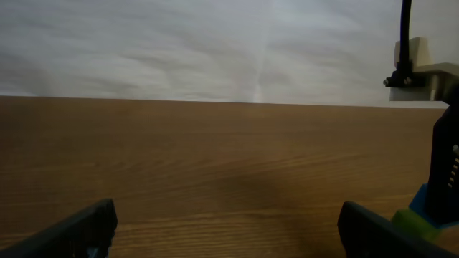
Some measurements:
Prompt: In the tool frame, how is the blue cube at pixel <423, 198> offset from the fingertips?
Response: Right: 0.16 meters, down: 0.07 meters and forward: 0.09 meters.

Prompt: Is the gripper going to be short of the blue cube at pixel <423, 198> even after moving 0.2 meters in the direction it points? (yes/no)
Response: No.

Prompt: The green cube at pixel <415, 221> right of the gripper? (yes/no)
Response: Yes.

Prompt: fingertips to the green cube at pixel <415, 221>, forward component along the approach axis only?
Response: 0.09 meters.

